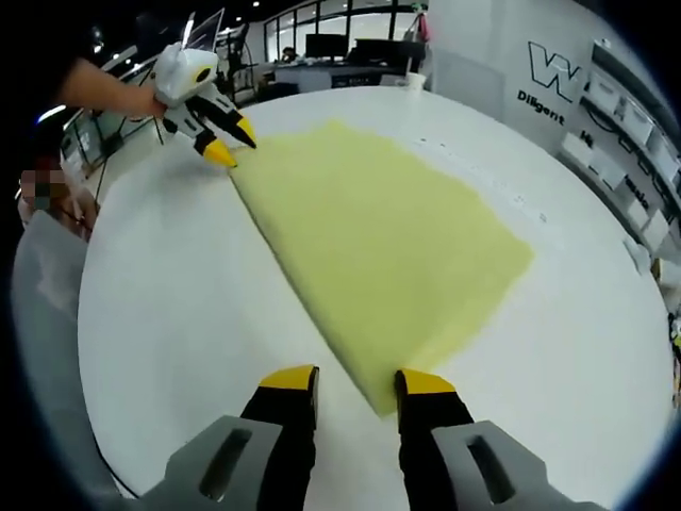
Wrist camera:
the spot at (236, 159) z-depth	10.0 inches
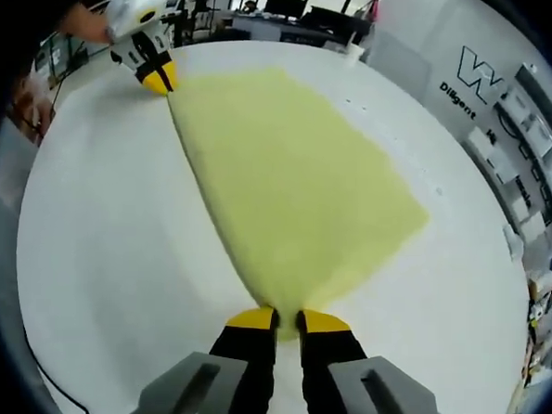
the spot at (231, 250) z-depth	5.1 inches
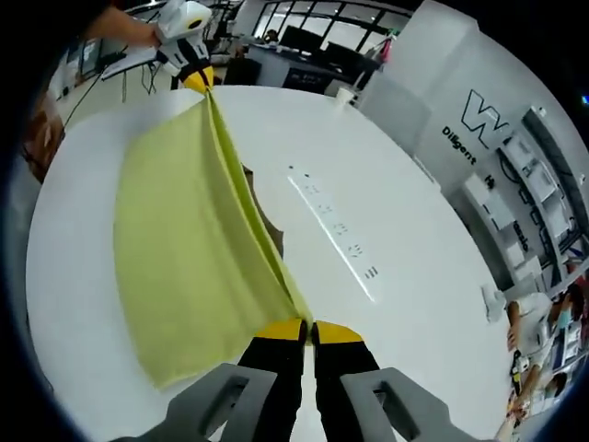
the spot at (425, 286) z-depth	12.1 inches
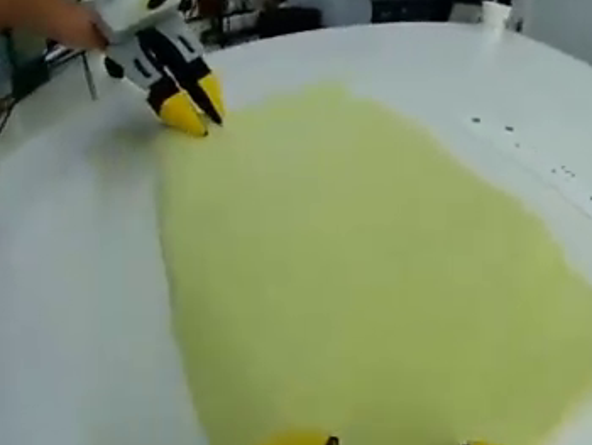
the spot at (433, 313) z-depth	6.1 inches
